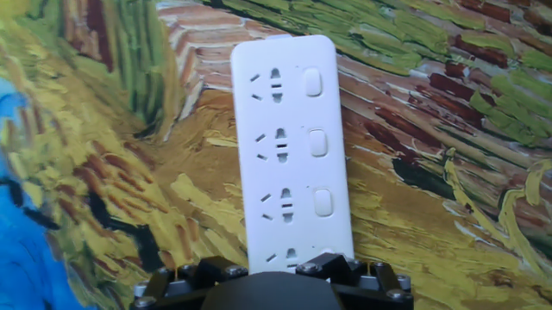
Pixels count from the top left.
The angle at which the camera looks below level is 89 degrees.
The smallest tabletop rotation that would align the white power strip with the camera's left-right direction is 85 degrees.
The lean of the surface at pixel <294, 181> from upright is 90 degrees.
